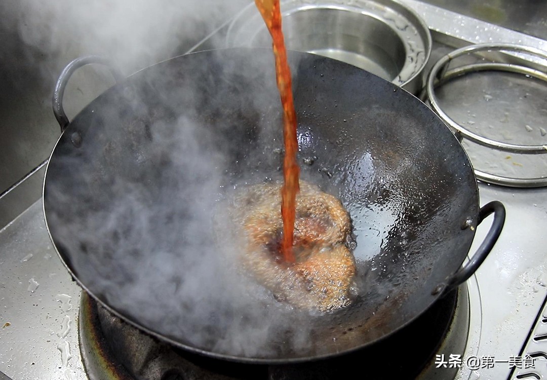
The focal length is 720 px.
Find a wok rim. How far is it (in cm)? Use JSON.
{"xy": [228, 355], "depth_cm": 59.9}
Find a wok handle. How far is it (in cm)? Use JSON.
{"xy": [480, 250], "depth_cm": 62.4}
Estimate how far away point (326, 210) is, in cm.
87.3
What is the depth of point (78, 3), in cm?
88.3
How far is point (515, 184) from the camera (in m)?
0.928
